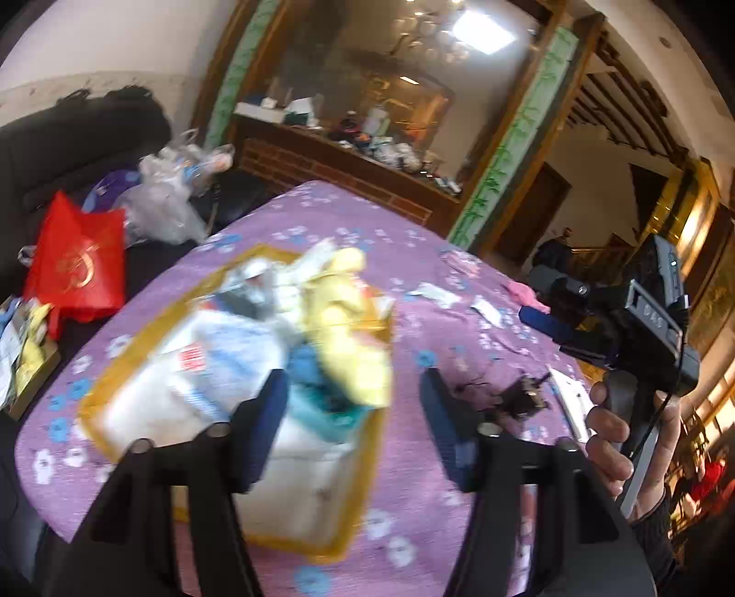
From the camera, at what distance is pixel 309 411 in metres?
0.19

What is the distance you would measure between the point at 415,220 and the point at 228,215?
0.86 meters

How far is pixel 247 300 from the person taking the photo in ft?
0.73

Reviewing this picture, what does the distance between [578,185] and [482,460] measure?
502.5cm

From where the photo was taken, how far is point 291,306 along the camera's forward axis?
22.0 centimetres

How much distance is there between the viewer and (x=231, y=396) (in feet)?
0.51

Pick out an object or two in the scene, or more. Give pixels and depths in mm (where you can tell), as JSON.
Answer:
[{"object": "purple flowered tablecloth", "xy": [414, 257], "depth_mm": 609}, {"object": "yellow-rimmed tray", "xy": [136, 398], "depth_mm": 151}, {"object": "red bag", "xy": [78, 271]}, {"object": "yellow cloth", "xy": [349, 322], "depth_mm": 227}]

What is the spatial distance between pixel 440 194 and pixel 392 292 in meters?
0.98

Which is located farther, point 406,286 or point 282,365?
point 406,286

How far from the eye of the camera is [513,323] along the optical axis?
1.931 ft

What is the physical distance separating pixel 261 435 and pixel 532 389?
13.59 inches

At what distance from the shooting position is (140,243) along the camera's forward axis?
2.305 ft

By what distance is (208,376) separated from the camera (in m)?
0.15

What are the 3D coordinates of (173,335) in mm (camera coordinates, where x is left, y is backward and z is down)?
(153, -205, 29)

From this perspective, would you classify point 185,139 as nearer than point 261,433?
No

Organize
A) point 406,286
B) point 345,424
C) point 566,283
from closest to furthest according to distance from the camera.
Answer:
point 566,283, point 345,424, point 406,286

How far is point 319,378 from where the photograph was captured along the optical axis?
0.20 meters

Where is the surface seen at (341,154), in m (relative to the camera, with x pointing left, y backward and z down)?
(0.055, -1.148, -0.655)
